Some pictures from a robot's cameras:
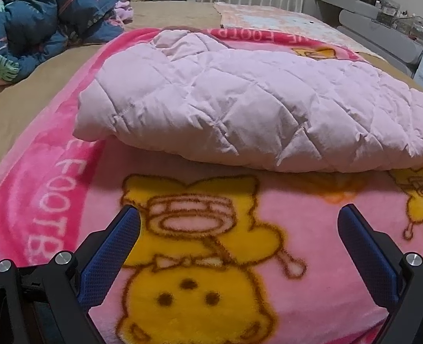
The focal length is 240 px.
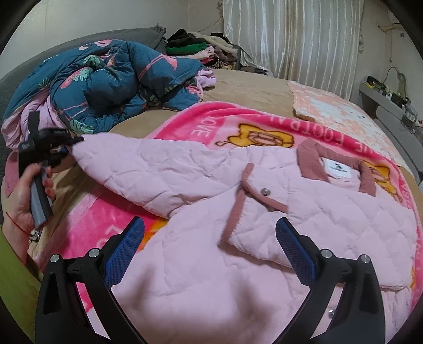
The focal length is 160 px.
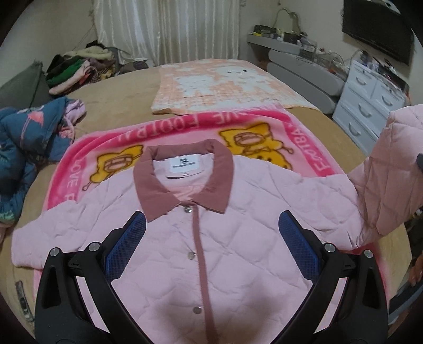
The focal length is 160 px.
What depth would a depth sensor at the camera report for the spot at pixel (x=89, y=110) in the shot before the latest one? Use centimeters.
45.9
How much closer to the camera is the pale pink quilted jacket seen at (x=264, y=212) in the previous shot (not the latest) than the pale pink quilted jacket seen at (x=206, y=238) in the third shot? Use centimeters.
6.8
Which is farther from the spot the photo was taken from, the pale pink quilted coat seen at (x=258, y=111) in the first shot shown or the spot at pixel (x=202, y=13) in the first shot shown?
spot at pixel (x=202, y=13) in the first shot shown
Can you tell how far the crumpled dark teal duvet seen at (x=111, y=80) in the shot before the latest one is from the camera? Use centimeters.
44.9
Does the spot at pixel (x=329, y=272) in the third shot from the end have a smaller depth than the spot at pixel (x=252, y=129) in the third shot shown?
yes
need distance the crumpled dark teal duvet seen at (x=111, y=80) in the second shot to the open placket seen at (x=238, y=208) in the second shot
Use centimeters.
62.0
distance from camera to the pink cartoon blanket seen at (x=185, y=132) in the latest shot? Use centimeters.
49.0
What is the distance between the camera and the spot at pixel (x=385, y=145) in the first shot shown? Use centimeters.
25.6
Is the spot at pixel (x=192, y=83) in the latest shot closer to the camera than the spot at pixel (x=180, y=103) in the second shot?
no
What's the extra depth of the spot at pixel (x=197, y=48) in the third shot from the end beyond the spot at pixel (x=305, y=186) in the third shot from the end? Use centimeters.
8.0
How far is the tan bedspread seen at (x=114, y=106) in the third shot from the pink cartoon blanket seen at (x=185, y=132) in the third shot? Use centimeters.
52.2
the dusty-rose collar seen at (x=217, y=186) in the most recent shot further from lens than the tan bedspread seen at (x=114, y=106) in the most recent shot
no
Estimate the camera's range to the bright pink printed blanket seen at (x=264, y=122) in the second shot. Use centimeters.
45.4
